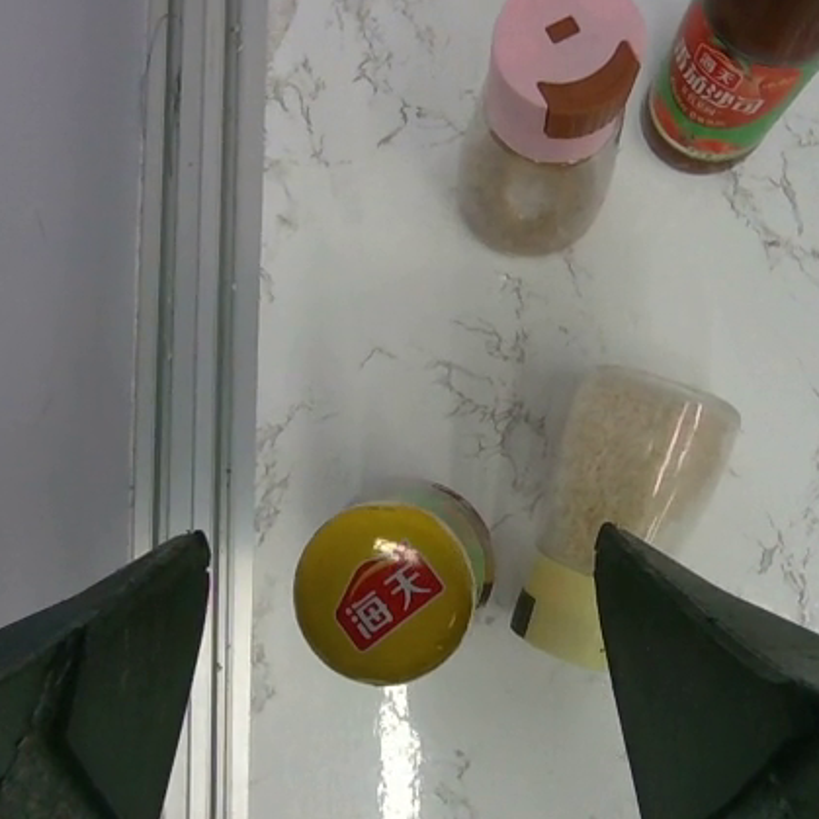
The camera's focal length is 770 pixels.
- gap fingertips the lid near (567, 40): 17.3cm
